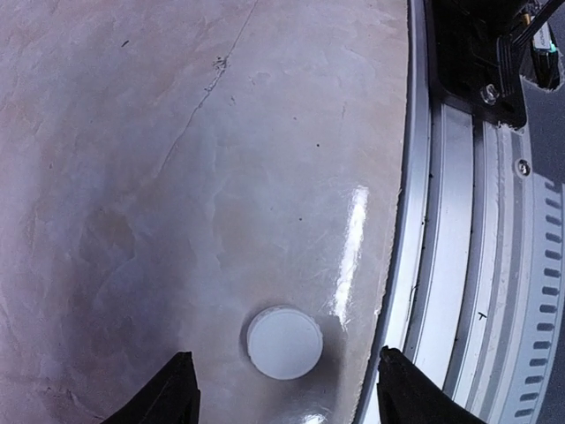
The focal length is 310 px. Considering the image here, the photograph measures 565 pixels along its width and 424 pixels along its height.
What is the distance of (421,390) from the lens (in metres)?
0.06

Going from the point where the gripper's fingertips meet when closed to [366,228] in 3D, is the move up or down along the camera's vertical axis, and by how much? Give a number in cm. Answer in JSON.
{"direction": "up", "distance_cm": 4.4}

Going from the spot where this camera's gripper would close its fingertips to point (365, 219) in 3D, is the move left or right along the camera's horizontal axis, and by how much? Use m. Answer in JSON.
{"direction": "right", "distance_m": 0.035}

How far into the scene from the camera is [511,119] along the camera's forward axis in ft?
0.47

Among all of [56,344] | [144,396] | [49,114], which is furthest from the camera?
[49,114]

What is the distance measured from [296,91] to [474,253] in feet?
0.39

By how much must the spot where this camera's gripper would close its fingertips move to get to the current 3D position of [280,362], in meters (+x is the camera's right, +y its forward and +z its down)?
(-0.003, 0.025, 0.011)

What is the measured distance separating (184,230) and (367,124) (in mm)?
98

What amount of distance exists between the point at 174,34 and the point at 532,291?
9.75 inches

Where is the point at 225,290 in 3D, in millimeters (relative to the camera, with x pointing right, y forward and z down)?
(-24, 125, 32)

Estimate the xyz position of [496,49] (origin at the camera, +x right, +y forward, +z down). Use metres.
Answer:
(0.134, 0.145, -0.102)

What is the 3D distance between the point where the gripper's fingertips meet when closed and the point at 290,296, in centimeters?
3.6

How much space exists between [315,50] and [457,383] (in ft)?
0.61

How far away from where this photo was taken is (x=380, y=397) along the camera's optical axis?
0.09 m

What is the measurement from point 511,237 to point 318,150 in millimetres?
115

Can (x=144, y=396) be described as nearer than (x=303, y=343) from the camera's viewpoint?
Yes

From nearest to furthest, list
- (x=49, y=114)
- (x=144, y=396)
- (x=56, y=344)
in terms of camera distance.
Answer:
(x=144, y=396)
(x=56, y=344)
(x=49, y=114)

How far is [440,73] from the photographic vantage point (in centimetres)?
14.3

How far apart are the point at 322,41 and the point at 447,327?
0.525ft

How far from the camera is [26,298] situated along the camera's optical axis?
0.12m

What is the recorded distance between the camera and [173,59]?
14.4 cm

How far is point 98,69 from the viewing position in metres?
0.14

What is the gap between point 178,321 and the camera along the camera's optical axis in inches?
4.77

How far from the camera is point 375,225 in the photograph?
135 mm

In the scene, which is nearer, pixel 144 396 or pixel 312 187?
pixel 144 396

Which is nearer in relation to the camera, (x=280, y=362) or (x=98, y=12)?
(x=280, y=362)

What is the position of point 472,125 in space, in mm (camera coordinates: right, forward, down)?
(107, 149, -49)
